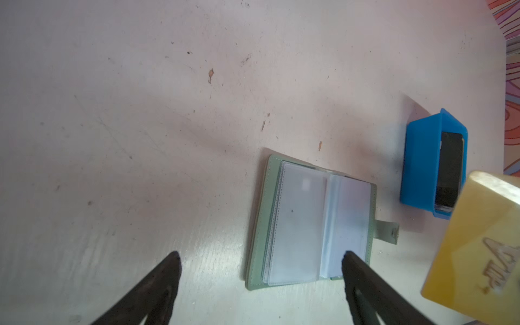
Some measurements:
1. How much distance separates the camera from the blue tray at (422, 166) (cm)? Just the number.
23.9
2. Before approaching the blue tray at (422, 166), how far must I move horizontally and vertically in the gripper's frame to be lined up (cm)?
21.3 to the right, 2.6 down
